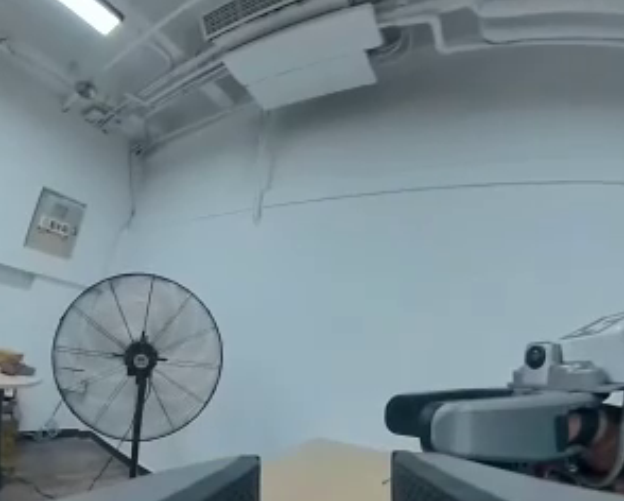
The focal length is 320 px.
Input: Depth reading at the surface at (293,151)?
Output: about 244 centimeters
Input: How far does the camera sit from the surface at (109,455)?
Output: about 229 centimeters
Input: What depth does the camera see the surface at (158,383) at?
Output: about 141 centimeters
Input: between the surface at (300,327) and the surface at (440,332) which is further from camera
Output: the surface at (300,327)
